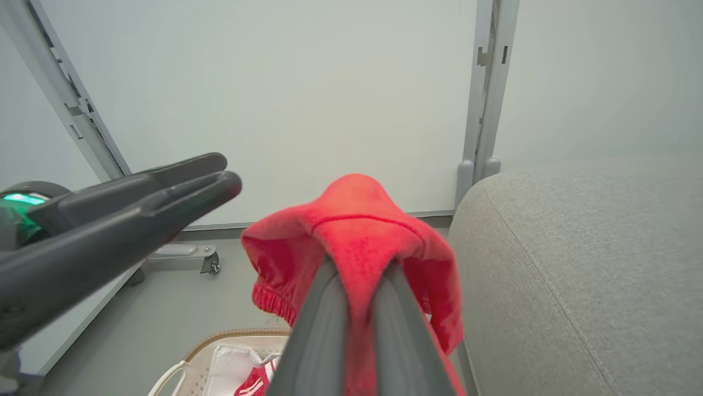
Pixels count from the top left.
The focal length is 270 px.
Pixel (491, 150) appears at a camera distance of 0.70 metres.
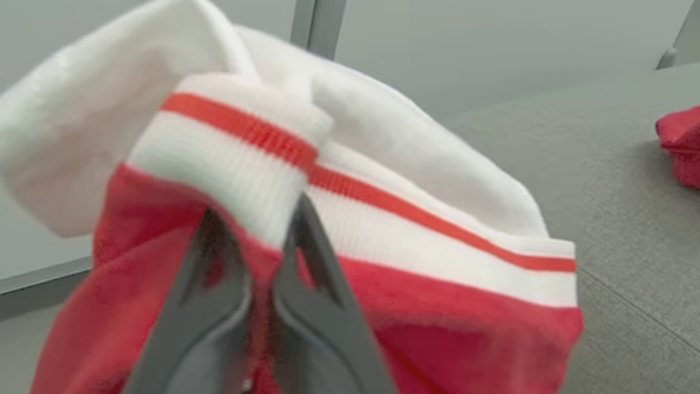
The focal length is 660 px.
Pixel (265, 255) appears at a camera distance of 0.09 metres.
